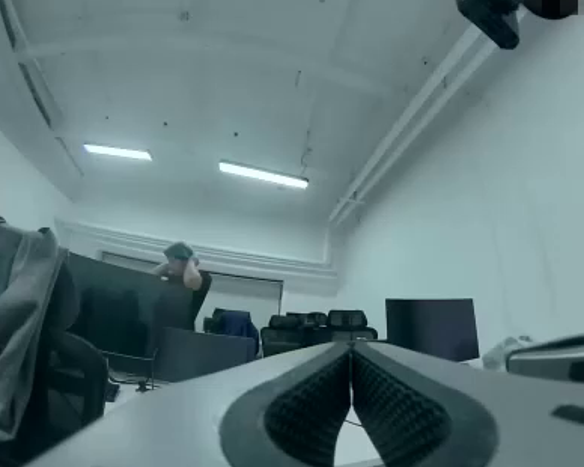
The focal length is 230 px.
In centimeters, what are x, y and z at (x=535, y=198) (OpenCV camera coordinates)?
(140.4, -20.7, 84.7)

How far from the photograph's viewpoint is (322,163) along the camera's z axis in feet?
10.950

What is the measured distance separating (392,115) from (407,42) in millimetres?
902

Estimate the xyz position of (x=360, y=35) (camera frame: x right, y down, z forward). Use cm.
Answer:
(53.1, -182.5, 160.1)

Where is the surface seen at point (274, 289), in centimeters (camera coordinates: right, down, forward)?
(-32.6, 101.3, 408.8)

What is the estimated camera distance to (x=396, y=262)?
2289mm

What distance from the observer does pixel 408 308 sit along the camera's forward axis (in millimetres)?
1034

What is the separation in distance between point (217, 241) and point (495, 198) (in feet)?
12.834

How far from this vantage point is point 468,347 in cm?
94.2

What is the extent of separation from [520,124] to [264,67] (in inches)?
95.33

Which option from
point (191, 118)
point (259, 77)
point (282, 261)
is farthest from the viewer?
point (282, 261)

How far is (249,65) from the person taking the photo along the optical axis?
213.3cm

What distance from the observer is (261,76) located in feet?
7.325

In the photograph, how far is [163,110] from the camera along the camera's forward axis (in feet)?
9.289

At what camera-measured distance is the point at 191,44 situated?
185.4 centimetres

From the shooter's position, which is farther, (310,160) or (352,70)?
(310,160)

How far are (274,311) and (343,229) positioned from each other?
1933 millimetres

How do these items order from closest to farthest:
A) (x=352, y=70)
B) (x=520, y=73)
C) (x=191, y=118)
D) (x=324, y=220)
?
(x=520, y=73), (x=352, y=70), (x=191, y=118), (x=324, y=220)

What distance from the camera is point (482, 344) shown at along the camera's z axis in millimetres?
1066

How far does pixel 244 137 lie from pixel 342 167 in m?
1.510

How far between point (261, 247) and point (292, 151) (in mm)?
1747

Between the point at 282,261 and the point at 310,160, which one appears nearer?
the point at 310,160

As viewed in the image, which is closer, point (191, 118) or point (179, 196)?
point (191, 118)
